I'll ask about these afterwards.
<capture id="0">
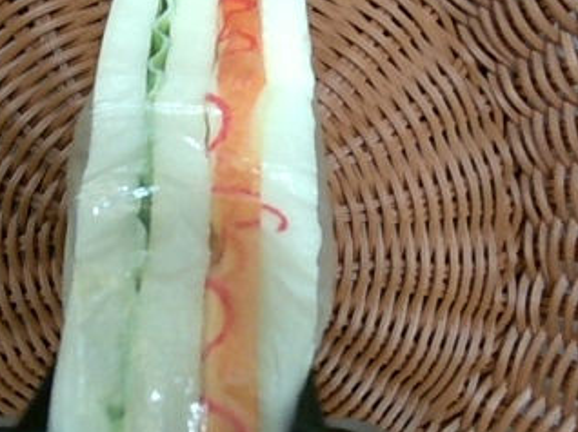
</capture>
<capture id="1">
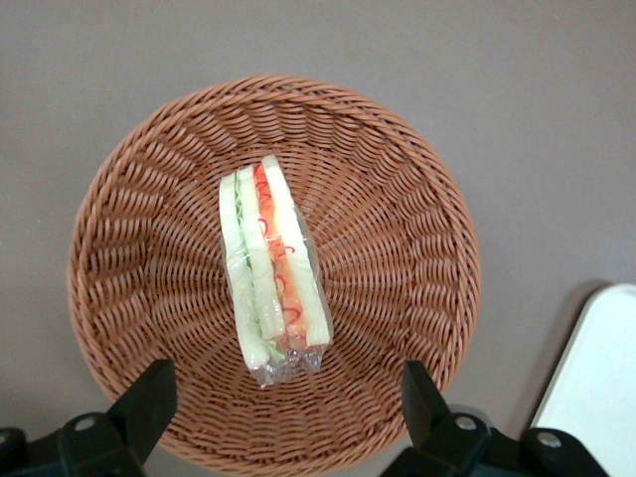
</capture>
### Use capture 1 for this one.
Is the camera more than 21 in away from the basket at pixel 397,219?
nope

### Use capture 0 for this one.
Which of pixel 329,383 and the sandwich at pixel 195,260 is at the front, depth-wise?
sandwich at pixel 195,260

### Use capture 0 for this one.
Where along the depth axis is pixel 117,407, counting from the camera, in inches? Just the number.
4.6

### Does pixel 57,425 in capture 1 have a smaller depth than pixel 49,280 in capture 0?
nope

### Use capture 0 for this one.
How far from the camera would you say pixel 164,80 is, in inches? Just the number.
6.1

